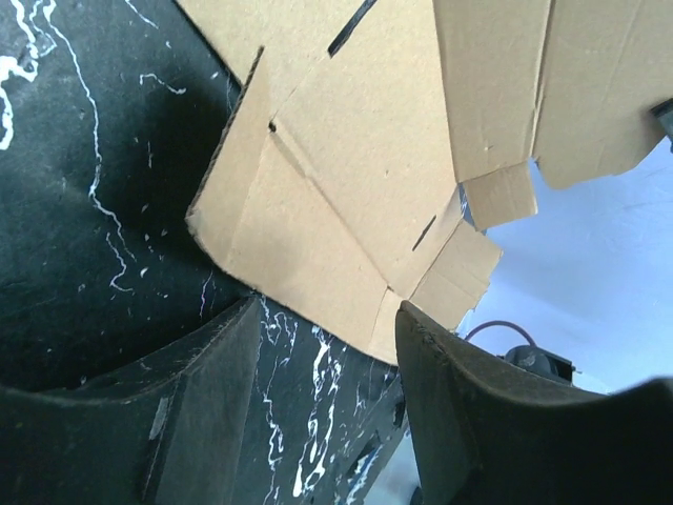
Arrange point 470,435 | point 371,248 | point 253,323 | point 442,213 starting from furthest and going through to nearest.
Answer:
point 442,213 > point 371,248 > point 253,323 > point 470,435

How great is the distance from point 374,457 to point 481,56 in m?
0.349

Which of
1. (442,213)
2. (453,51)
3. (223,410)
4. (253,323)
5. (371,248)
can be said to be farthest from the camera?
(442,213)

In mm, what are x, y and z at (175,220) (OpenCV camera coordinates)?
(-41, -9, 111)

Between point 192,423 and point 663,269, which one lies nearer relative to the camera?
point 192,423

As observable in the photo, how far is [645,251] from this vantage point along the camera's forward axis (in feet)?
1.999

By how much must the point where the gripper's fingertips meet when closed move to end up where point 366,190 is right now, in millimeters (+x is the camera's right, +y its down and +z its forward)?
(20, -50, 47)

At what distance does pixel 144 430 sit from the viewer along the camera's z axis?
6.0 centimetres

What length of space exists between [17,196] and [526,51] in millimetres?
214

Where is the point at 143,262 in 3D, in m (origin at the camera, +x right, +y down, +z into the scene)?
(-0.048, 0.002, 0.106)

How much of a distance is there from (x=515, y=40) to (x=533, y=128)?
0.072 meters

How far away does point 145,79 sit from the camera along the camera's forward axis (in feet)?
0.304

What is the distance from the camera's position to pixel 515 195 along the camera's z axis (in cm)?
28.4

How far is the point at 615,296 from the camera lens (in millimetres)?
646

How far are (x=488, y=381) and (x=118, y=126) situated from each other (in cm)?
9.3

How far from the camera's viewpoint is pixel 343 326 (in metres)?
0.229

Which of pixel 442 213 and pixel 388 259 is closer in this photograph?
pixel 388 259

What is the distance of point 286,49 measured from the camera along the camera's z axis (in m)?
0.122

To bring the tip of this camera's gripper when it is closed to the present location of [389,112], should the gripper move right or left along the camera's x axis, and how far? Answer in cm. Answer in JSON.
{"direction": "right", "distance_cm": 2.9}

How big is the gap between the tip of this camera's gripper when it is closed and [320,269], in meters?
0.036

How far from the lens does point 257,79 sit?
11.3 centimetres

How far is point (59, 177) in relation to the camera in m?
0.082

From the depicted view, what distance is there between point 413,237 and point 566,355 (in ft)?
1.949

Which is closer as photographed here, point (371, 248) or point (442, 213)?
point (371, 248)

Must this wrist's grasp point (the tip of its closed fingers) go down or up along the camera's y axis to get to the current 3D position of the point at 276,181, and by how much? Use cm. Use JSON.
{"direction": "up", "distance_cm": 4.4}

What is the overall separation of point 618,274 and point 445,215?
1.606 feet

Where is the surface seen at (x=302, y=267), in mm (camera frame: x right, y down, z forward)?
(-11, 5, 169)
